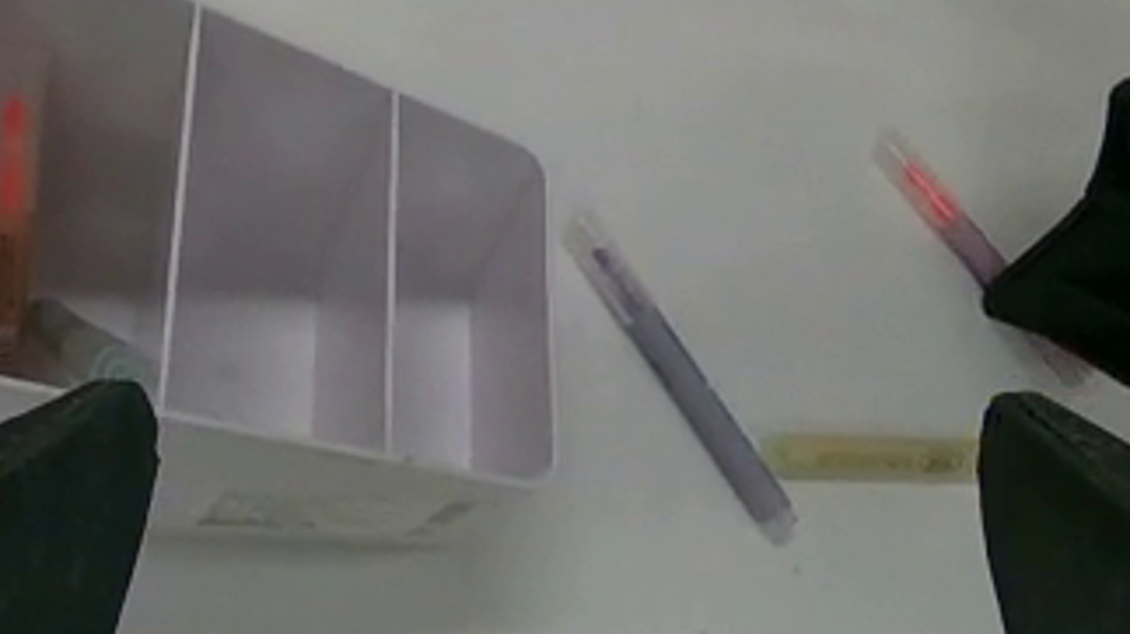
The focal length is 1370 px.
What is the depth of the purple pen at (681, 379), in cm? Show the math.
Real size: about 12.0 cm
Endpoints: (572, 221), (789, 535)
Size in the image = sqrt((789 - 572)^2 + (535 - 221)^2) = 382 px
Distance from the camera = focal length * real size / size in the image = 1370 * 12.0 / 382 = 43.0 cm
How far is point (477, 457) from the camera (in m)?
0.387
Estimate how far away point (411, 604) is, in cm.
37.4
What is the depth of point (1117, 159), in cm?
41.4
